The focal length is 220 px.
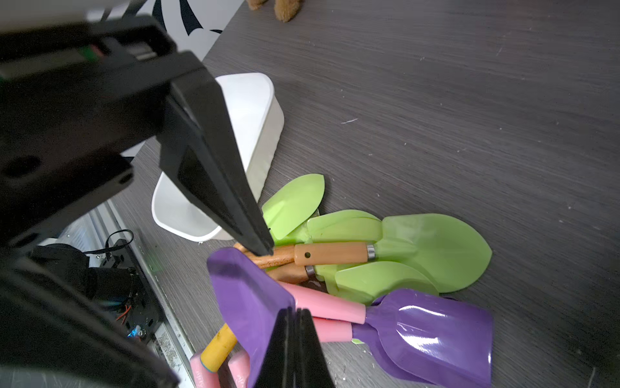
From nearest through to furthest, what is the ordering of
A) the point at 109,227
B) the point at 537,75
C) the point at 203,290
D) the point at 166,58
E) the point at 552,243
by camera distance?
the point at 166,58 < the point at 552,243 < the point at 537,75 < the point at 203,290 < the point at 109,227

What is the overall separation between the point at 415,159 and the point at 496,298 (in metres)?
0.147

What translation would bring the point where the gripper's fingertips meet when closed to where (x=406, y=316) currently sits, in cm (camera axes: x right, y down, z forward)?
(9.8, 5.3, 10.4)

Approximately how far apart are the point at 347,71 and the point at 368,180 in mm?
176

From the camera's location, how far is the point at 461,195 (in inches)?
9.03

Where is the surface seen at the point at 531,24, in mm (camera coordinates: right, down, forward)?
(271, -186, 253)

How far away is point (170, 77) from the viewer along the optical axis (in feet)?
0.270

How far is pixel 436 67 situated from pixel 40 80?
35.9cm

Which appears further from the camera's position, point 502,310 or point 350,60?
point 350,60

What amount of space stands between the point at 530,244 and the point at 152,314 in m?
0.474

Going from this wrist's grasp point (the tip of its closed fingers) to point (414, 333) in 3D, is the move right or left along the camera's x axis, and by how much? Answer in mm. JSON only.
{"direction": "right", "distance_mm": 102}

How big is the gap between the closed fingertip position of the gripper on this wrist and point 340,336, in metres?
0.146

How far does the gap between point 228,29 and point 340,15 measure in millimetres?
292

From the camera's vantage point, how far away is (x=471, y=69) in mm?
265

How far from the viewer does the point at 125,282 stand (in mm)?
356

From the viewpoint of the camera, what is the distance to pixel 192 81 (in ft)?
0.283

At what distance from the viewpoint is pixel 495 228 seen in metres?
0.210

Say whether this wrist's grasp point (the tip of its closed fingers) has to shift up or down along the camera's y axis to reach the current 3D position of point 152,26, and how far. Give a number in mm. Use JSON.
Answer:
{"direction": "up", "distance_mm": 114}

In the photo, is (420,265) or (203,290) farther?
(203,290)

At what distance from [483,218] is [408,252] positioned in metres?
0.078

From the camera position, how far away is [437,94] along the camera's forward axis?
272 millimetres

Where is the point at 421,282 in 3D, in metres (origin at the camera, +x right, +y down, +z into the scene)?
(0.120, 0.079, 0.211)

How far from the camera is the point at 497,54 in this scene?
0.844 feet

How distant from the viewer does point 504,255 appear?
0.660 ft

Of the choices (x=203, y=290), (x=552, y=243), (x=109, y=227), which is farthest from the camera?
(x=109, y=227)

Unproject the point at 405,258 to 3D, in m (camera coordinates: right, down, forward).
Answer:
(0.113, 0.062, 0.229)

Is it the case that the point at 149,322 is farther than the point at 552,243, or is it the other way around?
the point at 149,322
